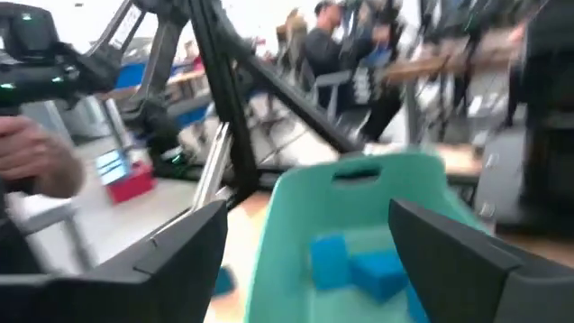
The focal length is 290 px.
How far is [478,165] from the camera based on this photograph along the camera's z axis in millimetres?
346

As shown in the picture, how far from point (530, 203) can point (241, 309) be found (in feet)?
0.851

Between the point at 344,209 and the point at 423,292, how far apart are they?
19.7 centimetres

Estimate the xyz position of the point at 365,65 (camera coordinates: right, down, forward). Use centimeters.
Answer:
(44.0, -53.9, 162.9)

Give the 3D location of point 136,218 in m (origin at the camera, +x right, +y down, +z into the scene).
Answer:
(-1.225, 0.465, 2.360)

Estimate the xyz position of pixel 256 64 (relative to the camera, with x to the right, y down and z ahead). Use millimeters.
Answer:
(-38, -119, 356)

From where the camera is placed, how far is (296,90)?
1.133ft

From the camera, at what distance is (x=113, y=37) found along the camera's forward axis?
48.6 cm

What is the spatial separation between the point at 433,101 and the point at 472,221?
2.311 metres

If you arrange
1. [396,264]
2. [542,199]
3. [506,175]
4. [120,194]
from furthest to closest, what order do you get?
[120,194] > [506,175] > [542,199] > [396,264]

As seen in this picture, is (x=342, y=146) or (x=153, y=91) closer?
(x=342, y=146)

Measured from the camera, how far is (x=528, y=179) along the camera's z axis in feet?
0.830

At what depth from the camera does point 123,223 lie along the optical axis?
91.56 inches

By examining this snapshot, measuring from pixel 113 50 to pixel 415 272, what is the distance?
561 mm

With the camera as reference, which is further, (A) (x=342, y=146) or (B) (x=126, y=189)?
(B) (x=126, y=189)

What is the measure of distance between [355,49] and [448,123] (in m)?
1.067

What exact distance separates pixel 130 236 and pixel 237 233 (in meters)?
2.107

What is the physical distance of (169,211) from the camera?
233.7cm

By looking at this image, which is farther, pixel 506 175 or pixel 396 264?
pixel 506 175

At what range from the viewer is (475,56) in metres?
1.219

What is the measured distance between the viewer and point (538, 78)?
220mm

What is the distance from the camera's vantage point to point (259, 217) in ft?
1.219

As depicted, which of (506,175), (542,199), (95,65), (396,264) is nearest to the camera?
(396,264)
